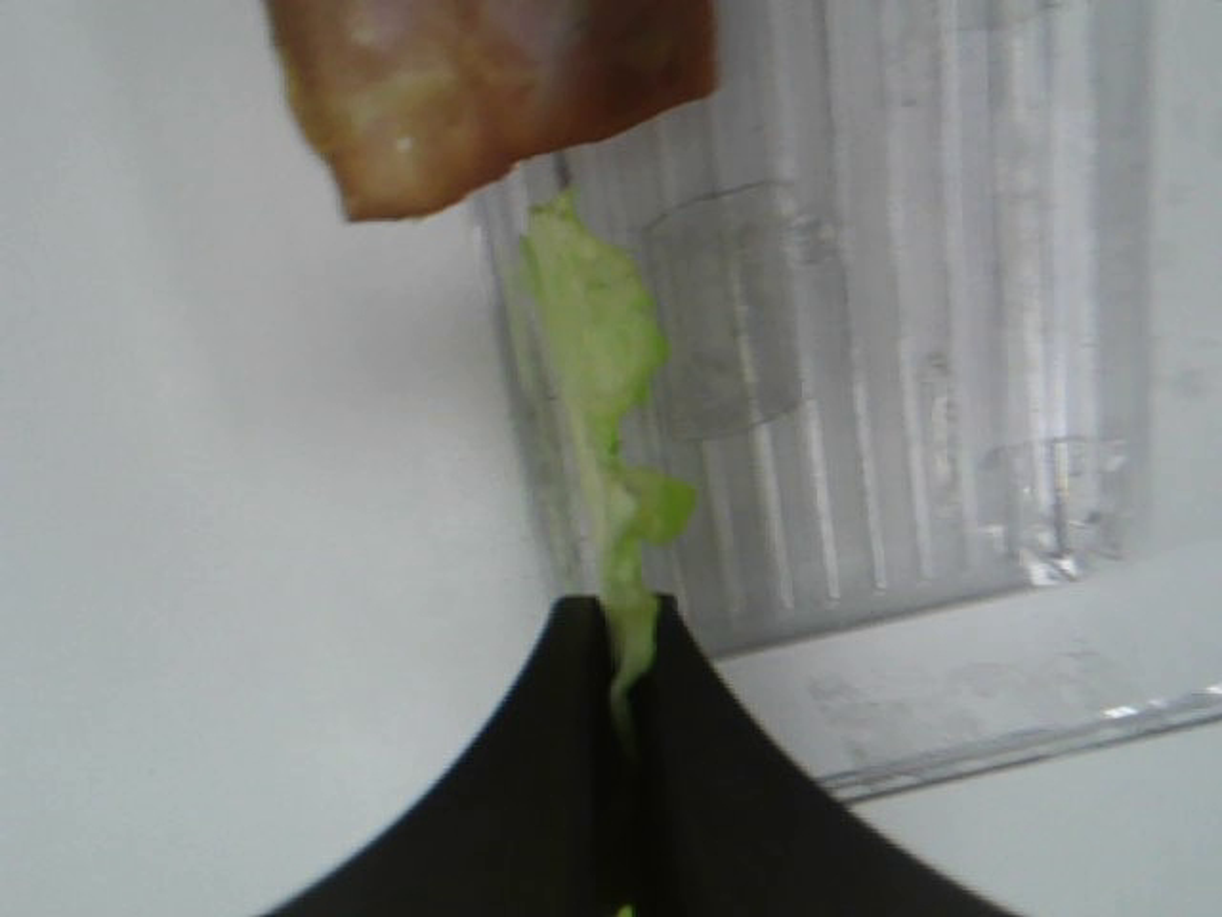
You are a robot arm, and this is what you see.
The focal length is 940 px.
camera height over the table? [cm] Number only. 20.3
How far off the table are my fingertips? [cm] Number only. 9.4
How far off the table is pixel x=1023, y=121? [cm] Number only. 0.0
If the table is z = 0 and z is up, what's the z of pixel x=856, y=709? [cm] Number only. 2.3
